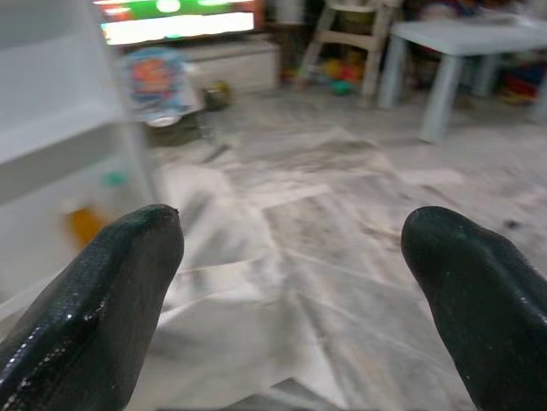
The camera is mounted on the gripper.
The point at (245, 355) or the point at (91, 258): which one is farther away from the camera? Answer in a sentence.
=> The point at (245, 355) sits farther back.
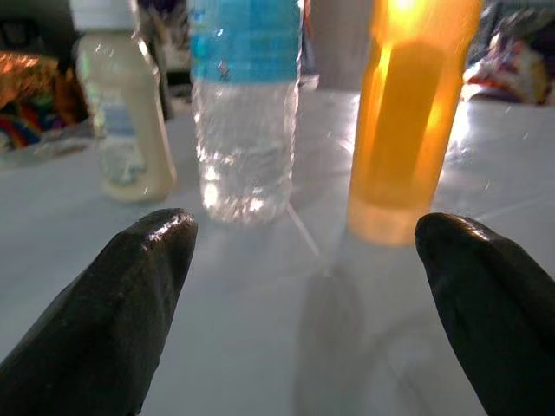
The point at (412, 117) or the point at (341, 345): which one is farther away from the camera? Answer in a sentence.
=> The point at (412, 117) sits farther back.
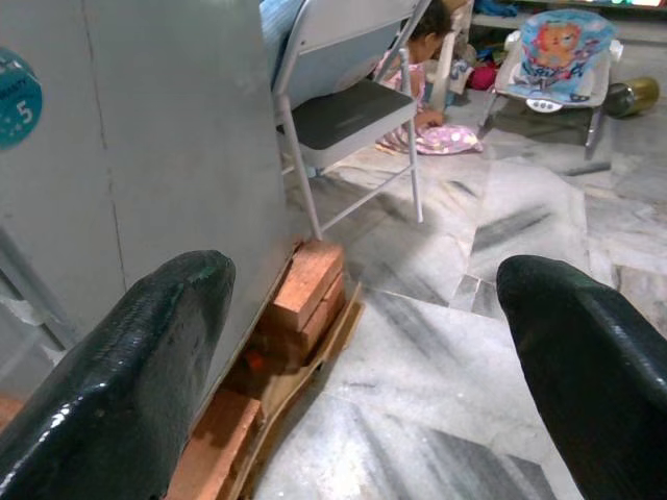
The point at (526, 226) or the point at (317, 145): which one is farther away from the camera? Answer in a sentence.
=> The point at (526, 226) sits farther back.
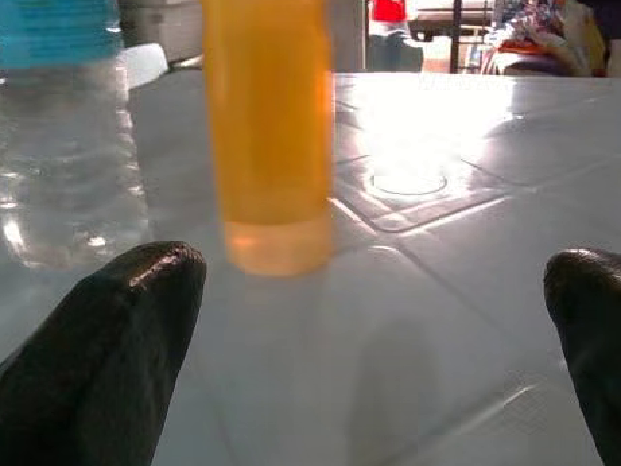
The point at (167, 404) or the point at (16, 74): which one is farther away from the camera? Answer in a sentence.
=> The point at (16, 74) sits farther back.
